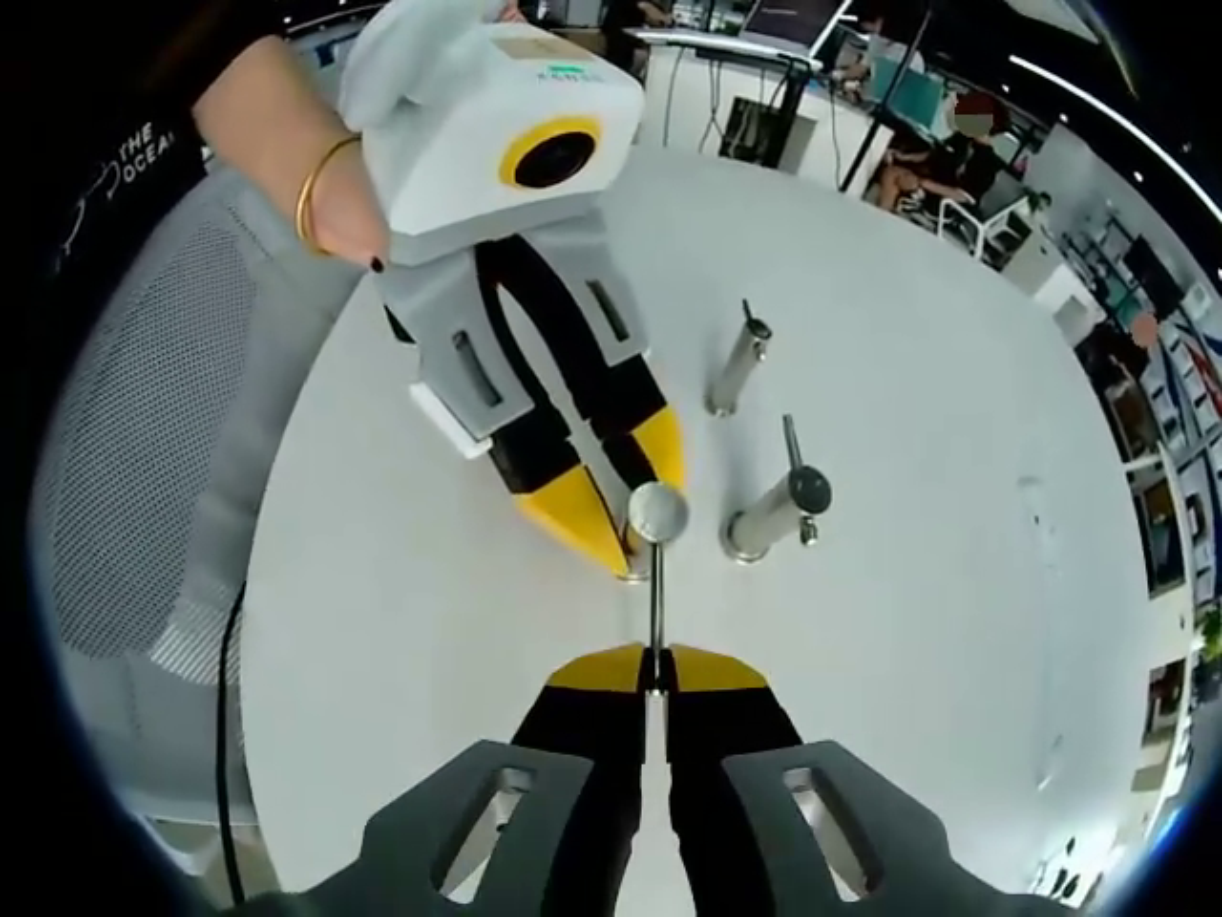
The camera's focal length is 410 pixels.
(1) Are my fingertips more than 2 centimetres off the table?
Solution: Yes.
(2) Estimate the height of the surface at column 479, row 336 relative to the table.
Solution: 9.1 centimetres.
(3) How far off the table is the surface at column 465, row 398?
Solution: 8.4 centimetres.
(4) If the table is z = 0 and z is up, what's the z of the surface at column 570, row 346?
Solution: 6.9 centimetres.
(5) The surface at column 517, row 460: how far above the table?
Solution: 7.2 centimetres.
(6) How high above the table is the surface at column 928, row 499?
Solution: 0.0 centimetres.
